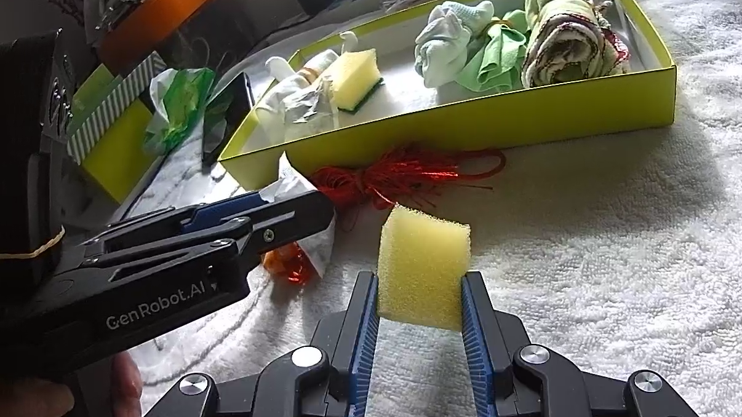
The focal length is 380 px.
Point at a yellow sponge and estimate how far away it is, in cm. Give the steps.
Position in the image: (422, 262)
Edge pixels: (416, 323), (429, 216)
Size in the image = √((429 − 416)² + (323 − 216)²) = 108 px
True size ≈ 3.4 cm
Depth = focal length × true size / size in the image = 380 × 3.4 / 108 = 12.0 cm
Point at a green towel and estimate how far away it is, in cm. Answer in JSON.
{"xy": [494, 65], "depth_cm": 20.0}
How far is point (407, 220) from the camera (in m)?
0.12
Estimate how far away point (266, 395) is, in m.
0.07
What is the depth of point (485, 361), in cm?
7.7
